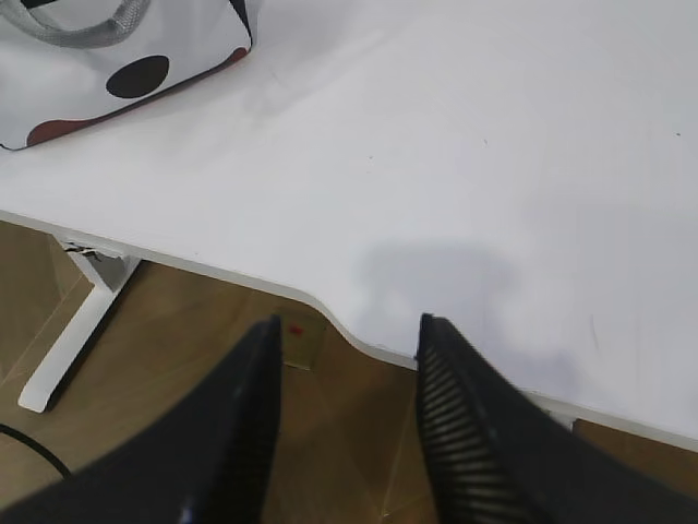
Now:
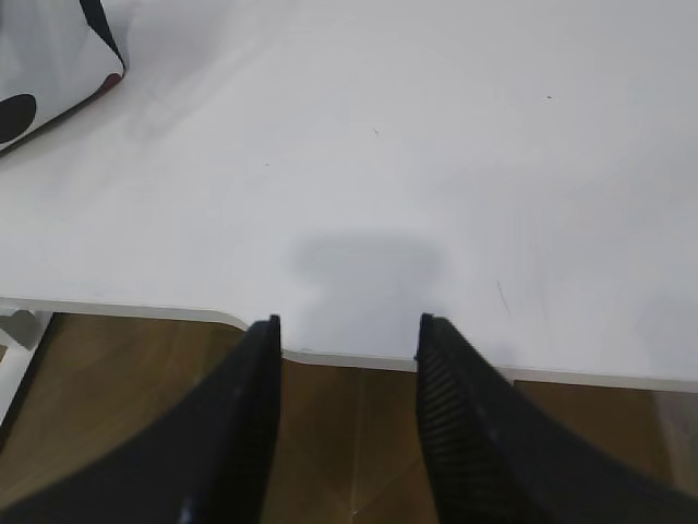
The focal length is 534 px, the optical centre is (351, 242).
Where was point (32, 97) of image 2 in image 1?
[166, 59]
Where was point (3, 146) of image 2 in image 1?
[132, 101]
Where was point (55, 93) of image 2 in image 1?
[186, 58]
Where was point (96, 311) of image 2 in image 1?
[190, 269]
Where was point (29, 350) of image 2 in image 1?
[113, 292]
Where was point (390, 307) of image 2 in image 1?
[472, 321]
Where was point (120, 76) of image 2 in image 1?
[246, 51]
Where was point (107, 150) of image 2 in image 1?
[224, 119]
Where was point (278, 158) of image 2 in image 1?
[382, 153]
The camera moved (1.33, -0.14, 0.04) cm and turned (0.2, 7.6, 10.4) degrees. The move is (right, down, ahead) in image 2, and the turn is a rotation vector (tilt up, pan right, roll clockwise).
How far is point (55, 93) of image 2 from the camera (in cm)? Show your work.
Match in image 1: (186, 58)
Lens distortion: small
Corrected for the turn = (186, 58) rotated by (-0.2, -7.6, -10.4) degrees = (72, 91)
Parallax in x = 72 − 55 = 17 px
Pixels from centre = 72 − 351 = -279 px
Depth = (focal length × move right − pixels from centre × move ahead) / parallax = (534 × 1.33 − (-279) × 0.04) / 17 = (710.22 − (-11.16)) / 17 = 721.38 / 17 = 42.4 cm
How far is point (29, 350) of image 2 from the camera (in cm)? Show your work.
Match in image 1: (113, 292)
Lens distortion: small
Corrected for the turn = (113, 292) rotated by (-0.2, -7.6, -10.4) degrees = (37, 349)
Parallax in x = 37 − 29 = 8 px, too small to triangulate
Estimated depth ≈ 121.4 cm
